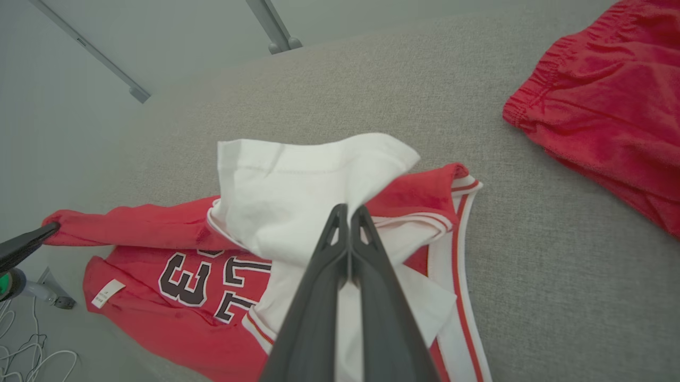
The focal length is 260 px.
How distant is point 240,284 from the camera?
216 millimetres

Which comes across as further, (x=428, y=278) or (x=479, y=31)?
(x=479, y=31)

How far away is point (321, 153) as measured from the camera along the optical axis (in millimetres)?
129

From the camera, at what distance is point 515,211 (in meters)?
0.16

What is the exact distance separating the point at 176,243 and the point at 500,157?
28.3 centimetres

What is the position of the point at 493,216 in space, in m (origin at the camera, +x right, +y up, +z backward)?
(0.097, -0.018, -0.167)

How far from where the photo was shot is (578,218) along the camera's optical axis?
0.15m

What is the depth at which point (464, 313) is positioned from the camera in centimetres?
14.8

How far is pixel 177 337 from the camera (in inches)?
8.52

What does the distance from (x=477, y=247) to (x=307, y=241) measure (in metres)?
0.11

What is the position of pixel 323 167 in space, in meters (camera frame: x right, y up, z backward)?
(-0.008, 0.010, -0.126)

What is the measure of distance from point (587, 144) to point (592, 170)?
0.057ft

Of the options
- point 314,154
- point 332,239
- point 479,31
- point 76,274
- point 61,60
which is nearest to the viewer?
point 332,239

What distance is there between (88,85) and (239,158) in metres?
1.53

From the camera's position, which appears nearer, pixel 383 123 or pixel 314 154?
pixel 314 154

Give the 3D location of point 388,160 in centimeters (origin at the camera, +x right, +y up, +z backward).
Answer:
(2.0, 1.2, -11.0)

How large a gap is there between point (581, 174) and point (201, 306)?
30.2 cm

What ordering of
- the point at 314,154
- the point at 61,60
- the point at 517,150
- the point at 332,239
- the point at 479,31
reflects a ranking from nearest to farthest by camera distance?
the point at 332,239, the point at 314,154, the point at 517,150, the point at 479,31, the point at 61,60

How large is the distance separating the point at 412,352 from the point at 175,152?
0.42 m

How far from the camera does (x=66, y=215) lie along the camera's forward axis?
10.99 inches

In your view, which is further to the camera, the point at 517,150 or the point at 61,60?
the point at 61,60

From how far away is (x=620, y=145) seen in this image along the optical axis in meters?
0.13

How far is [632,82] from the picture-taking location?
127 millimetres
